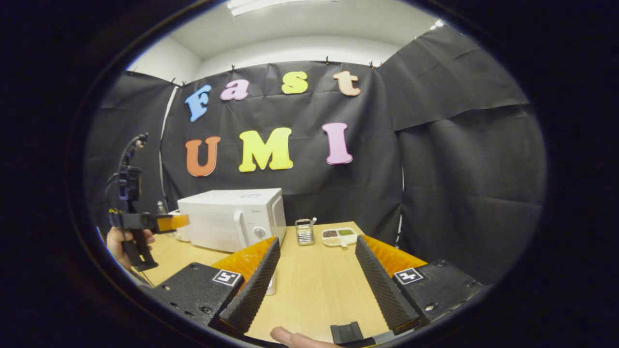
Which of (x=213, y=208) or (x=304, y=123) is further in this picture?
(x=304, y=123)

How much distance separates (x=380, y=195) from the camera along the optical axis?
0.931 m

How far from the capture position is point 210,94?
87.0 centimetres

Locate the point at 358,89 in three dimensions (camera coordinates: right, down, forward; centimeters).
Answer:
(35.1, -74.4, 95.1)

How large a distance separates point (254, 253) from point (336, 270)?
412 millimetres

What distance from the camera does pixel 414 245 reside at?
736mm

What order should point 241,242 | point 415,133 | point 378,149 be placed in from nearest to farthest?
1. point 241,242
2. point 415,133
3. point 378,149

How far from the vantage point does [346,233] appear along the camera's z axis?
0.656 m

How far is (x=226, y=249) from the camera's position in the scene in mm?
499

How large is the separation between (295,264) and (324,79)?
4.261 feet

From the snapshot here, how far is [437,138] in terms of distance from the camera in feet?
1.948

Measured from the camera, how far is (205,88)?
85.2 centimetres

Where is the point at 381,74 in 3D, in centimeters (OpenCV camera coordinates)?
(58.6, -98.0, 93.2)

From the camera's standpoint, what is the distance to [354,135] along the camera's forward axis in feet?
3.082

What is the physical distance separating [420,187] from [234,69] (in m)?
1.732

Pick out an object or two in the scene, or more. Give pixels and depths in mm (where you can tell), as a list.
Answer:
- microwave oven (231, 220): 482 mm
- bare counter (314, 285): 332 mm
- wire holder (304, 231)

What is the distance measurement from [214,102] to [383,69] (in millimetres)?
1394

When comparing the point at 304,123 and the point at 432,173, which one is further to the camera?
the point at 304,123
